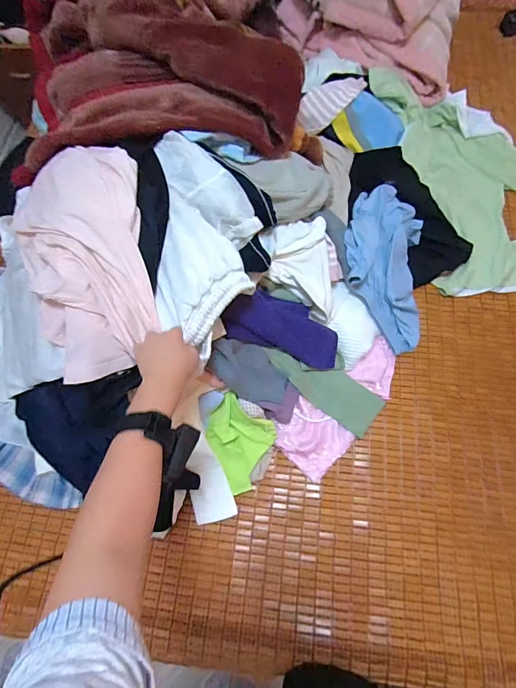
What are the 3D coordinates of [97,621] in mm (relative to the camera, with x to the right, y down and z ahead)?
(-105, 183, 246)

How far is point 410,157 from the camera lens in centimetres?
91.4

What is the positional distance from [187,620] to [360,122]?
115.9 cm

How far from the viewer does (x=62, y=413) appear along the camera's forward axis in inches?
26.70

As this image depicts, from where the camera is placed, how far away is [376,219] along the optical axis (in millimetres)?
837

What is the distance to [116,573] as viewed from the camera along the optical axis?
1.073 feet

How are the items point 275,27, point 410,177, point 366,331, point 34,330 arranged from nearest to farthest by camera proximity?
point 34,330 < point 366,331 < point 410,177 < point 275,27

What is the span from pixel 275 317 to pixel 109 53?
2.197 ft

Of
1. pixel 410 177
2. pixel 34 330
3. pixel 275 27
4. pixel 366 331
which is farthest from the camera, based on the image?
pixel 275 27

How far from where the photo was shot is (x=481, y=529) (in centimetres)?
71.8

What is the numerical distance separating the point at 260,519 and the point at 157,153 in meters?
0.71

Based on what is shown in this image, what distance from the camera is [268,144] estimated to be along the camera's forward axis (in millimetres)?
765

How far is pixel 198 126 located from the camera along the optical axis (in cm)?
68.3

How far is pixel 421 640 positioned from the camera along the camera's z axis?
0.66m

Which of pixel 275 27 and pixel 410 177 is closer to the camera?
pixel 410 177

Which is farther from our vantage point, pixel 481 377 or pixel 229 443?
pixel 481 377

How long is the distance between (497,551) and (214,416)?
59.6 centimetres

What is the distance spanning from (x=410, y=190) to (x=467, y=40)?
2.596ft

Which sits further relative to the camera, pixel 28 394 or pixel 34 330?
pixel 28 394

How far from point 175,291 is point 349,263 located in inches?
15.90

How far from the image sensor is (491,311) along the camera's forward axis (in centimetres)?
88.8

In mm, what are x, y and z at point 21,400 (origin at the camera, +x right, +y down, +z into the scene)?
(-491, 118, 777)

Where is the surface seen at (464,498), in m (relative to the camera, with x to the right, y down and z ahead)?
(0.408, 0.305, 0.740)
